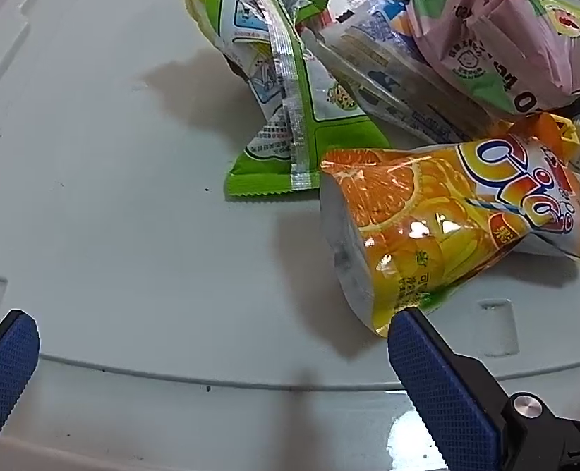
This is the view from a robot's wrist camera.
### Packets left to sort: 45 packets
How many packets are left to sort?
There are 45 packets left to sort.

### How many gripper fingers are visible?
Two fingers

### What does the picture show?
Several shiny, colourful packets lie on a white surface, with two dark blue textured gripper fingers at the lower edge.

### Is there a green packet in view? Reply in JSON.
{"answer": "yes"}

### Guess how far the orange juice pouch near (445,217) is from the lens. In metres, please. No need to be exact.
0.14

